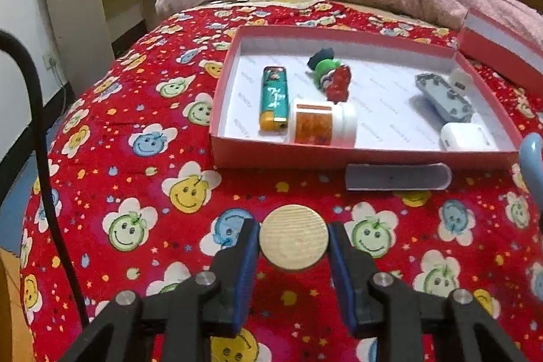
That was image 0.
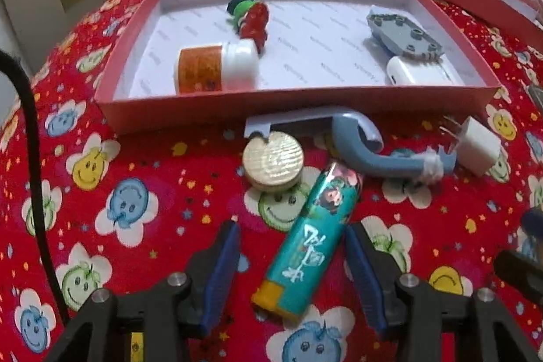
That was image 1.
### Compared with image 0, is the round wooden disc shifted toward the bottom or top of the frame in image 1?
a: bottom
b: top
b: top

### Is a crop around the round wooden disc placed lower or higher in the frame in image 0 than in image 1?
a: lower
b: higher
a: lower

